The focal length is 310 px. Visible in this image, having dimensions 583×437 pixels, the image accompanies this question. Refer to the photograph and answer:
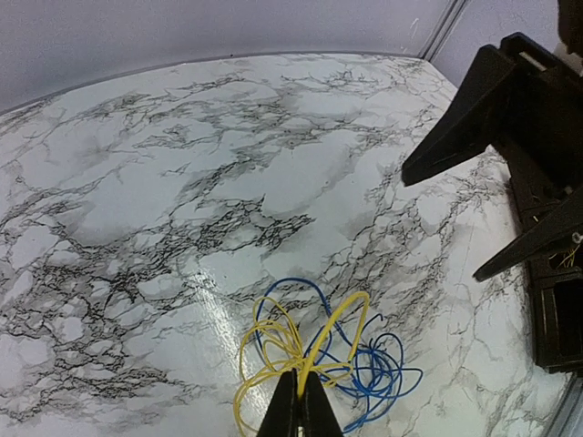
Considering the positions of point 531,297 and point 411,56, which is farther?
point 411,56

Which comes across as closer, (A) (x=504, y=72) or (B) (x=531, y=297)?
(A) (x=504, y=72)

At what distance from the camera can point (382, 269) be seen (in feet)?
1.010

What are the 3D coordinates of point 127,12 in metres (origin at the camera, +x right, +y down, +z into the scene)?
(-0.237, -0.297, 0.314)

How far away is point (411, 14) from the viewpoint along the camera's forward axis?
21.90 inches

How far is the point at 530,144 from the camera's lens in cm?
12.7

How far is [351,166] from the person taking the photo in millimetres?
375

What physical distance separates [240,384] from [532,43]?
0.293 m

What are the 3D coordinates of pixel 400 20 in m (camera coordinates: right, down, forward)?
(0.234, -0.463, 0.565)

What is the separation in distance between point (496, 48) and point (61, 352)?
0.352 m

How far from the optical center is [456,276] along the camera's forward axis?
32.9 cm

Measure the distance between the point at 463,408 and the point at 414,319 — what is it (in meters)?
0.113

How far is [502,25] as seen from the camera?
1.659ft

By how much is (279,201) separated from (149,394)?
22.1cm

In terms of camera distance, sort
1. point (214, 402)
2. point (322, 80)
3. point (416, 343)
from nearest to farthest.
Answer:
point (214, 402)
point (416, 343)
point (322, 80)

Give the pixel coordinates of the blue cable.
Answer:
[378, 374]

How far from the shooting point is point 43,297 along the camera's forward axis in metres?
0.204

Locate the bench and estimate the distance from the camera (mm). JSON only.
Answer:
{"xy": [183, 183], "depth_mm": 302}

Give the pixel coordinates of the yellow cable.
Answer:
(315, 350)

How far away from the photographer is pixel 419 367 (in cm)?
26.0
